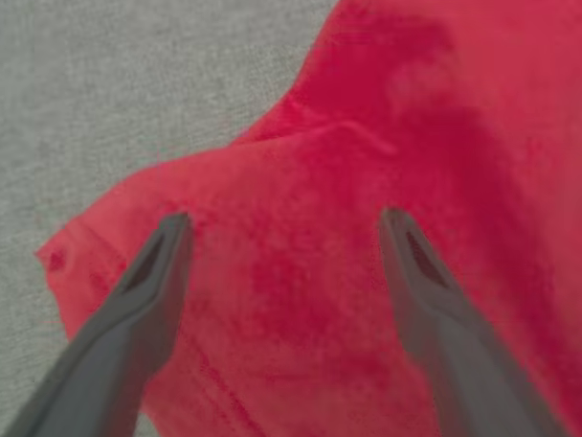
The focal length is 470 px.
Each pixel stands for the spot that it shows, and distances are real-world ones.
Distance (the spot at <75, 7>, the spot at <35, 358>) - 12.5 cm.
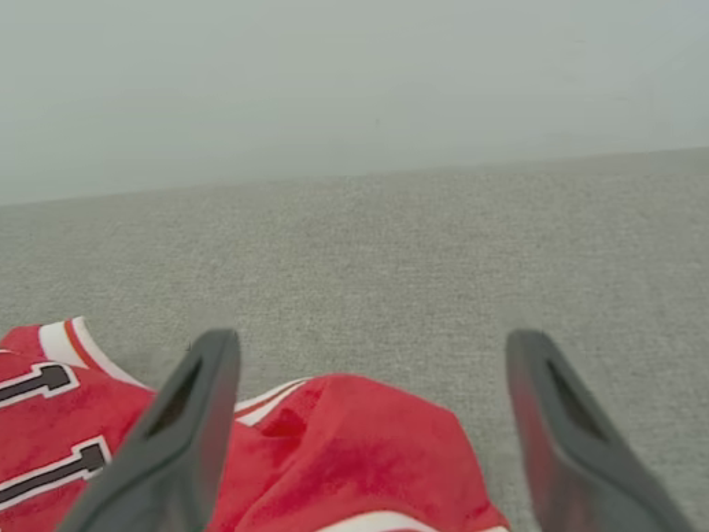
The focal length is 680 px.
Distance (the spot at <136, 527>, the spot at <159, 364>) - 24.2 cm.
